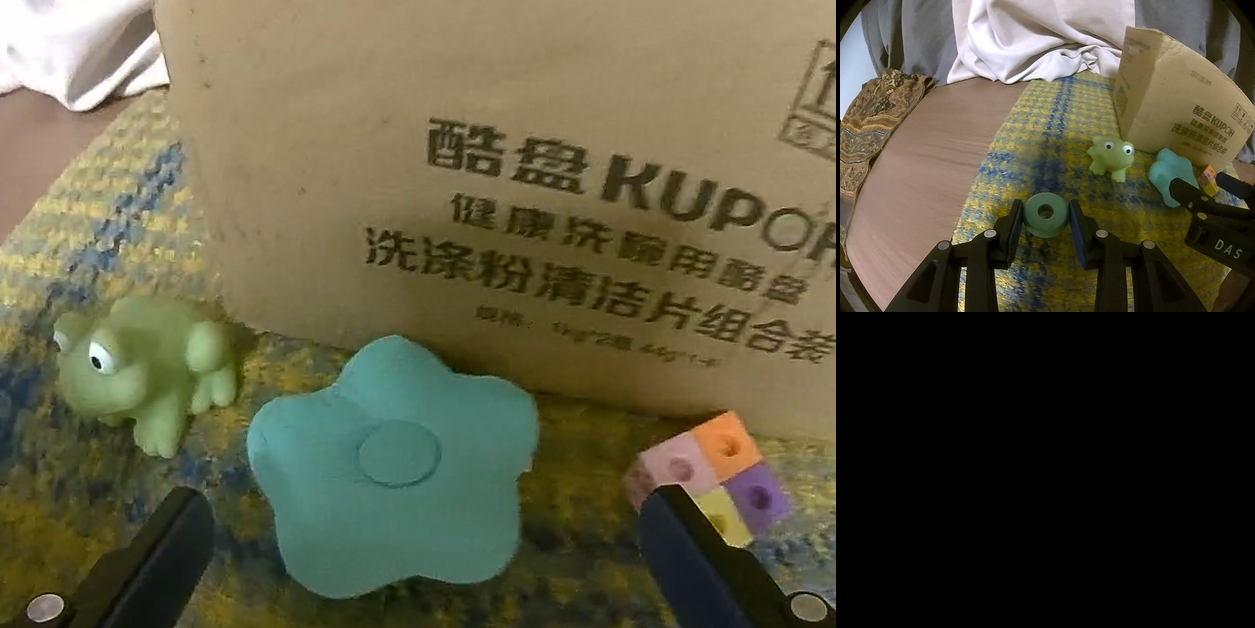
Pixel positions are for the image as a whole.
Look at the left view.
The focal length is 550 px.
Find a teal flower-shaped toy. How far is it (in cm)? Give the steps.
Location: (394, 458)
Edges: (256, 480), (535, 447)
Size in pixels = sqrt((535 - 256)^2 + (480 - 447)^2) = 281 px
True size ≈ 7.5 cm
Depth = focal length * true size / size in pixels = 550 * 7.5 / 281 = 14.7 cm
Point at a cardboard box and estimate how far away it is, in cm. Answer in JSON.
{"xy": [552, 152], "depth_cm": 10.5}
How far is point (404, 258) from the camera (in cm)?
14.0
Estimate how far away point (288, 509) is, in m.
0.132
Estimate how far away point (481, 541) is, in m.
0.127
